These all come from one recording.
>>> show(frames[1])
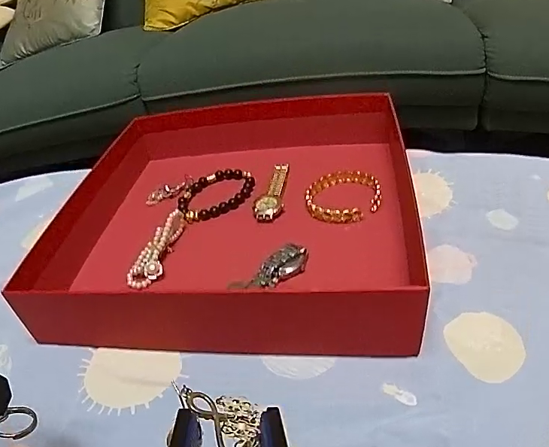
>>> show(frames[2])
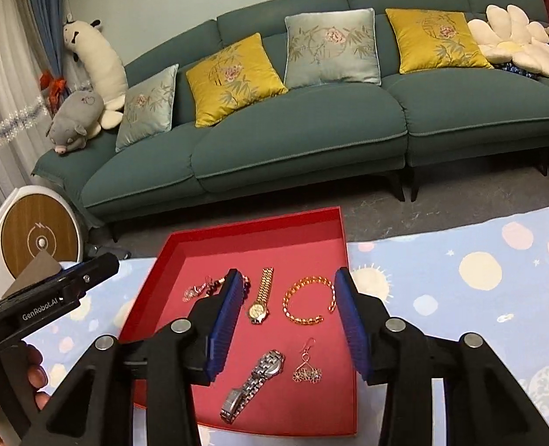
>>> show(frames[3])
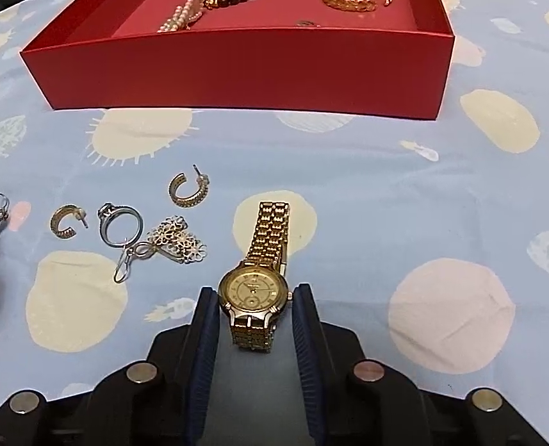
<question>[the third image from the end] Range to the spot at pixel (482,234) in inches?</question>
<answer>About 11.5 inches</answer>
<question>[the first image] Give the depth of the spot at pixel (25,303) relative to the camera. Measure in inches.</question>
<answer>About 9.5 inches</answer>
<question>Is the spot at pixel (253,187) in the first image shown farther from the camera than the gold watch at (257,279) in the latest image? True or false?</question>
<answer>True</answer>
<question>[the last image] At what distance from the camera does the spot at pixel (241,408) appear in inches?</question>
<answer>About 4.7 inches</answer>
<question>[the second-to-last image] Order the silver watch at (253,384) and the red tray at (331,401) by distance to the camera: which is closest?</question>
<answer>The red tray</answer>
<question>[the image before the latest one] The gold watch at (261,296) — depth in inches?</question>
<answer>About 11.6 inches</answer>
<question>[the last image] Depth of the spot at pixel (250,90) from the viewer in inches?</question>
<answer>About 7.4 inches</answer>
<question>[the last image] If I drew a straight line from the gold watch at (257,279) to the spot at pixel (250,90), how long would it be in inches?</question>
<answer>About 4.1 inches</answer>
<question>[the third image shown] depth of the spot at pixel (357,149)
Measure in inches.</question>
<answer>About 7.0 inches</answer>
